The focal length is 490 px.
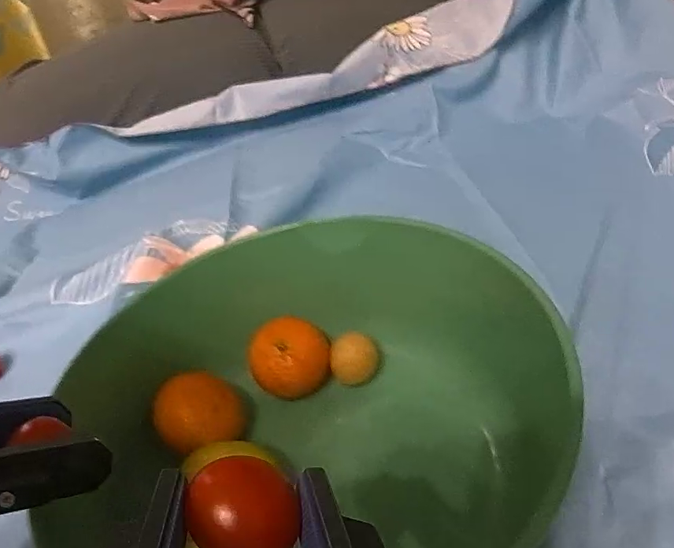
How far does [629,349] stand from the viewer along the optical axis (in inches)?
9.36

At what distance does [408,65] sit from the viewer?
538mm

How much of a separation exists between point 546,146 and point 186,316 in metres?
0.394

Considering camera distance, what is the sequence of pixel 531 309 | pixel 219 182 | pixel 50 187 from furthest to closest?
pixel 50 187, pixel 219 182, pixel 531 309

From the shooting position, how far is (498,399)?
7.86 inches

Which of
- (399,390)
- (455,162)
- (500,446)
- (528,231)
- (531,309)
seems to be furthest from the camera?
(455,162)

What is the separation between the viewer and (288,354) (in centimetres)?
23.5

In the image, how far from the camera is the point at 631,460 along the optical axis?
7.31 inches

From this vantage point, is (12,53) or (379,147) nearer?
(379,147)

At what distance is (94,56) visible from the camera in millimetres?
571

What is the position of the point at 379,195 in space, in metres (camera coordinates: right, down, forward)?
(0.037, -0.066, 0.404)

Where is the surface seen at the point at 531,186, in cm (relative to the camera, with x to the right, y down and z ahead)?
(16.8, -7.8, 38.9)

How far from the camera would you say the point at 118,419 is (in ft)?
0.670

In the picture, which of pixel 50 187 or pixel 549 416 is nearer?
pixel 549 416

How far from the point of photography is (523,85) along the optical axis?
515 mm

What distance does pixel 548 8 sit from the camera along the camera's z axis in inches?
19.08

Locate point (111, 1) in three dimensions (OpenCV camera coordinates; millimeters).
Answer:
(-444, -621, 857)

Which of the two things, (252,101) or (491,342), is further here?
(252,101)

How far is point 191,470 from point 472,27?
54.5 cm

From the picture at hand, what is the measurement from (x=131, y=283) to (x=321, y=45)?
16.22 inches

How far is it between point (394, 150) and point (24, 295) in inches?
14.25

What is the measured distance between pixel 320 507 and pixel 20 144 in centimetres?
64.1

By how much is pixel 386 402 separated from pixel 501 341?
7.0cm
